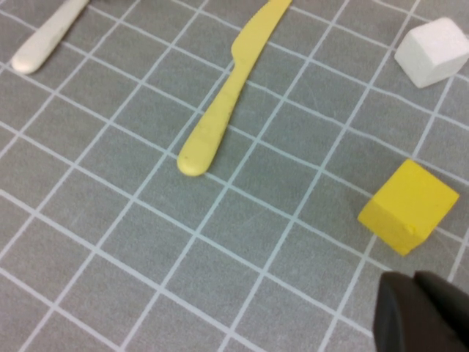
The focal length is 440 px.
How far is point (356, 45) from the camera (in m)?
0.326
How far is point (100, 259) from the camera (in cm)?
26.4
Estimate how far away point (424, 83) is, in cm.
30.4
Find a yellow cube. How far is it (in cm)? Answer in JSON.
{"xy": [414, 201], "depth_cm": 24.0}
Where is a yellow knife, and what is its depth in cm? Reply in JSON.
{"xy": [199, 149], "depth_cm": 28.3}
